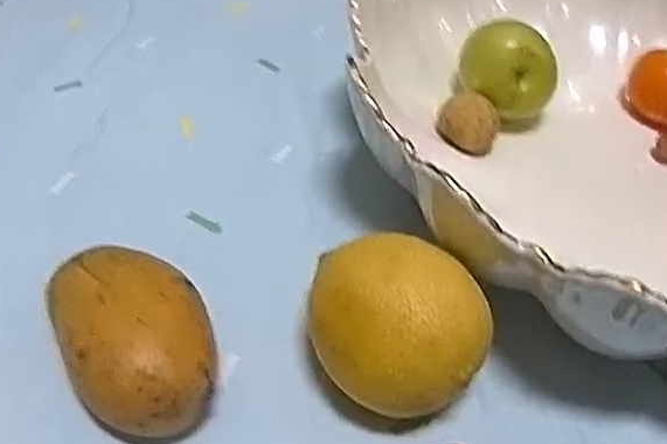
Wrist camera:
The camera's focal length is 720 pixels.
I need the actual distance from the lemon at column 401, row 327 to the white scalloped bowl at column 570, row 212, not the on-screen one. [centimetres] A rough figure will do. Roughly 13 centimetres in a straight line.
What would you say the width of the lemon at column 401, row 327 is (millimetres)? Somewhere near 53 millimetres.
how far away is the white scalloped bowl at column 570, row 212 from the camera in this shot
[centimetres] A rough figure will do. About 29 centimetres.
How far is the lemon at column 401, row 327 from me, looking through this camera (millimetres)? Roughly 204 millimetres from the viewpoint.
